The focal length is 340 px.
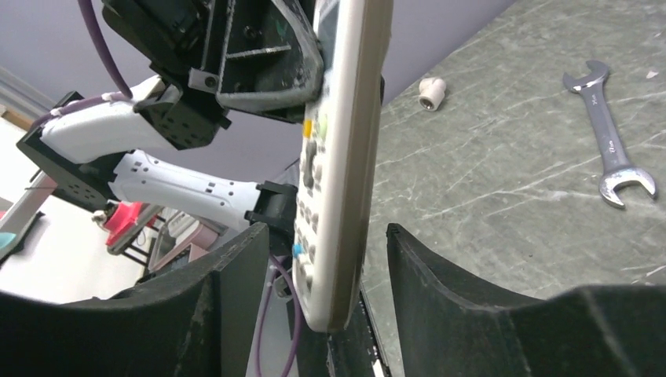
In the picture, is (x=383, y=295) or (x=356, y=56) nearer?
(x=356, y=56)

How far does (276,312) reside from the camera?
1.790 ft

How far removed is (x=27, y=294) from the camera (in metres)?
2.235

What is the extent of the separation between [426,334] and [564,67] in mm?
535

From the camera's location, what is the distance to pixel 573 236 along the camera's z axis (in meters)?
0.345

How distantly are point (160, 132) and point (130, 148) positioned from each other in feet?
0.233

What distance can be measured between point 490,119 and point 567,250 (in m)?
0.233

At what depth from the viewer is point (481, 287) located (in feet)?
0.256

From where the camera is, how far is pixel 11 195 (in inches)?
97.98

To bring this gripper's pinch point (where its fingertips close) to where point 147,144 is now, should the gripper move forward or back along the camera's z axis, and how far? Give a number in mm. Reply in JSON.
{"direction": "forward", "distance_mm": 202}

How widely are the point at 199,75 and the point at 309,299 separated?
0.444 ft

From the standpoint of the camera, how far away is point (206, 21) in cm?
24.3

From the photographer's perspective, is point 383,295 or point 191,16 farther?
point 383,295

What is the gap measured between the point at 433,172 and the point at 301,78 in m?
0.409

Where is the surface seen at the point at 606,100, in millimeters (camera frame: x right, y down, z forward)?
(323, -105, 407)

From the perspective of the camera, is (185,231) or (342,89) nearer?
(342,89)

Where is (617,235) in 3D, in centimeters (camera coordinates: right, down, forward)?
(26.6, 4.6, 32.2)

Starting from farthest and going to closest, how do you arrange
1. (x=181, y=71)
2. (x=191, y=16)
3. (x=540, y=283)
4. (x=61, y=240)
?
1. (x=61, y=240)
2. (x=540, y=283)
3. (x=181, y=71)
4. (x=191, y=16)

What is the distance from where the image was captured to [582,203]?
358 mm

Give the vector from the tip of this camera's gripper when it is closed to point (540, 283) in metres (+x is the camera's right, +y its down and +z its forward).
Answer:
(0.208, 0.078, 0.189)

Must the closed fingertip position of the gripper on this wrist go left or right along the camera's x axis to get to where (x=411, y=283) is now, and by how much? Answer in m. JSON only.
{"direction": "right", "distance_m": 0.026}

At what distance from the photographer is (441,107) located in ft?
1.932

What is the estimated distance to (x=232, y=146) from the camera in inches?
29.22

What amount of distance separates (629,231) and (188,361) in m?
0.392

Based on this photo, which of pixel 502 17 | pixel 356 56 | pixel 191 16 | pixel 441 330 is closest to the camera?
pixel 441 330

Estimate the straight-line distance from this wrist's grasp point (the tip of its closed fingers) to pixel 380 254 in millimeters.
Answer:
355

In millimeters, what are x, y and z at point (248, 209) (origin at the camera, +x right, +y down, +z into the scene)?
(-123, 30, 461)
